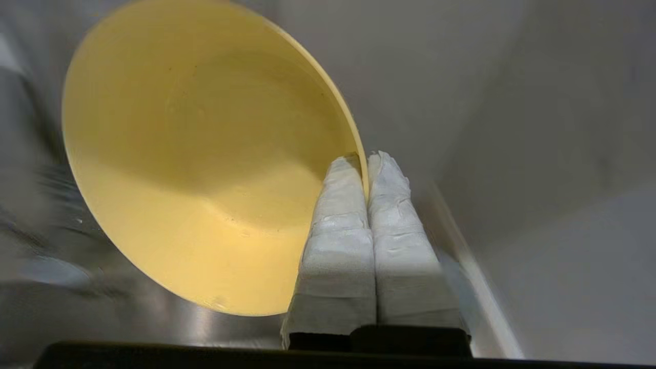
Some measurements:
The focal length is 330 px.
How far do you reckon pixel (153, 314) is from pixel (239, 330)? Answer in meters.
They're about 0.126m apart.
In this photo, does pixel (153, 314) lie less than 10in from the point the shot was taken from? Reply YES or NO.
NO
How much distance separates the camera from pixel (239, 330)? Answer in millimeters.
Approximately 511mm.
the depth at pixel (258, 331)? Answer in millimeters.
Roughly 512mm.
